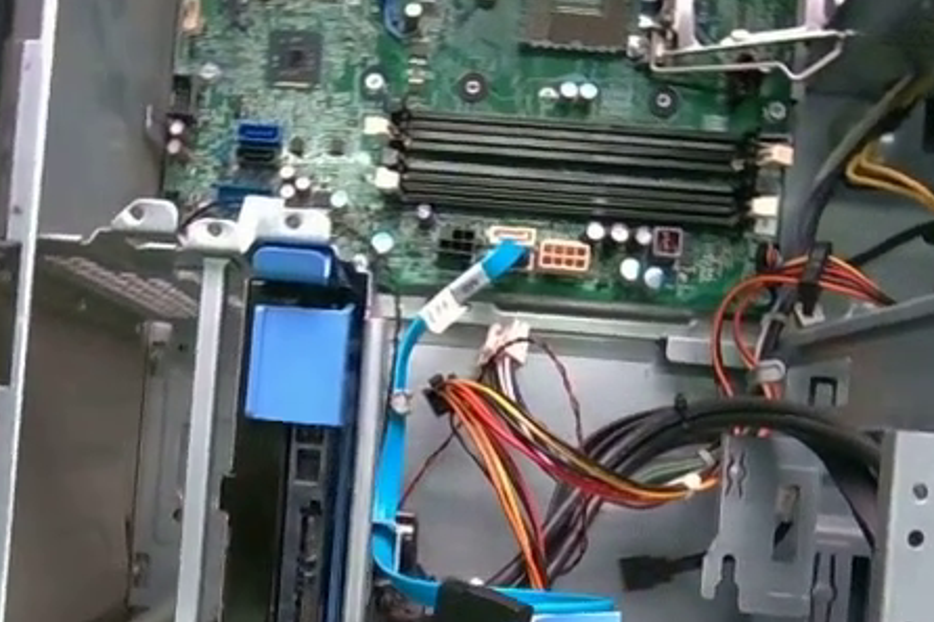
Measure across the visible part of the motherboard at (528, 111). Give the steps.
Physical size ≈ 24.2 cm
Endpoints: (173, 105), (791, 117)
Size in pixels = √((791 − 173)² + (117 − 105)²) = 618 px
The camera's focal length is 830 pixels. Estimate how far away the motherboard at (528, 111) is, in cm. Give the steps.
Depth = focal length × physical size / size in pixels = 830 × 24.2 / 618 = 32.5 cm
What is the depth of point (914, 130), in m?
0.329
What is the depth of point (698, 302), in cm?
32.4
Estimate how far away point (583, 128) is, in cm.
32.0
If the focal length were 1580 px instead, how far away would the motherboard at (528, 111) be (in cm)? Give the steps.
Depth = focal length × physical size / size in pixels = 1580 × 24.2 / 618 = 61.9 cm
